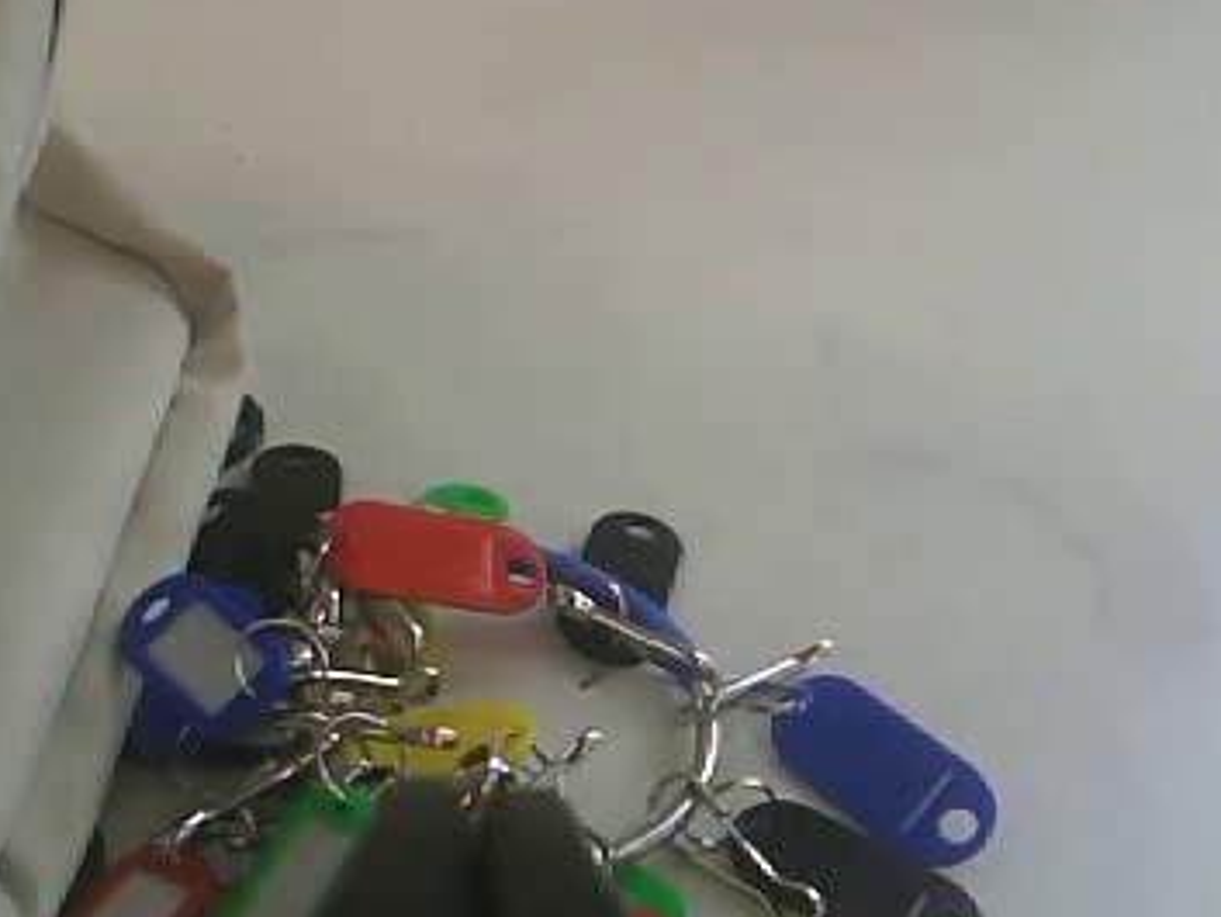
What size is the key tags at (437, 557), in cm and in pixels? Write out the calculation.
Physical size ≈ 4.6 cm
Edge pixels: (328, 544), (547, 571)
Size in the image = √((547 - 328)² + (571 - 544)²) = 221 px
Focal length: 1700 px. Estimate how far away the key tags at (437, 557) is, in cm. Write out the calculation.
Distance = focal length × physical size / size in the image = 1700 × 4.6 / 221 = 35.4 cm
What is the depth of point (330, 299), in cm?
47.1
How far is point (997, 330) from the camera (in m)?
0.453
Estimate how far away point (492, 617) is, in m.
0.364
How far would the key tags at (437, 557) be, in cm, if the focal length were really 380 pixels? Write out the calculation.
Distance = focal length × physical size / size in the image = 380 × 4.6 / 221 = 7.9 cm
